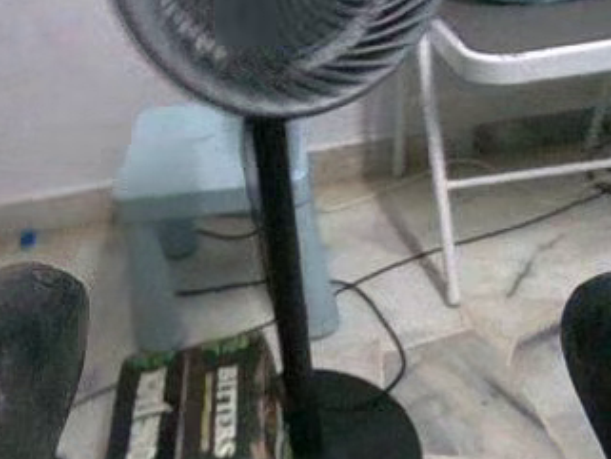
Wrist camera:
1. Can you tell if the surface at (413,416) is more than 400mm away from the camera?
Yes.
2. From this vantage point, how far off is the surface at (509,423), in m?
About 1.018m from the camera.
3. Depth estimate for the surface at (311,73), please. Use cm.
Its depth is about 59.0cm.
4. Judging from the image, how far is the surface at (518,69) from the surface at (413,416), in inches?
About 18.9in, straight-line.
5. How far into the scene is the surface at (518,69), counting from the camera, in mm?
Looks like 1028mm.
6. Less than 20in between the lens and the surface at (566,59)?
No.
